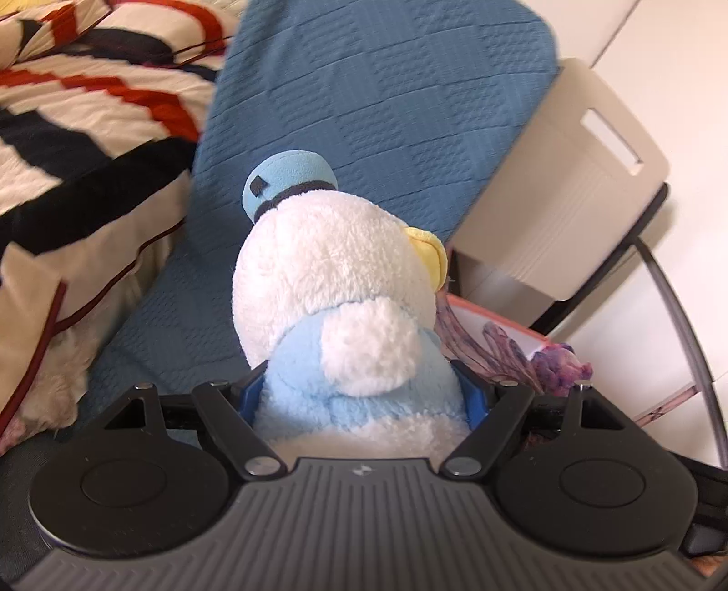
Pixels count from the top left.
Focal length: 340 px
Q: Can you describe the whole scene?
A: A white and light blue plush toy wearing a small blue hat sits between the jaws of a black gripper. Behind it, blue textured fabric is draped over what looks like a beige chair with a dark frame. Striped bedding in red, black and cream is on the left, and a purple, stringy object is on the right.
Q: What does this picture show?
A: A black gripper is at a fluffy white and light blue stuffed toy, with blue quilted fabric behind it.
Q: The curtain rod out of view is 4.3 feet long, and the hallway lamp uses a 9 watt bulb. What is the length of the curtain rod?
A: The curtain rod is 4.3 feet long.
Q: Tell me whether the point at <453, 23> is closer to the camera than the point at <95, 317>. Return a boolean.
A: True
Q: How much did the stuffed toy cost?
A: Can't tell from the photo.
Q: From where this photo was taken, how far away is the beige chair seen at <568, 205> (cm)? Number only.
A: 44.0
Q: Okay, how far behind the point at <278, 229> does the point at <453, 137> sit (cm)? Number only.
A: 24.2
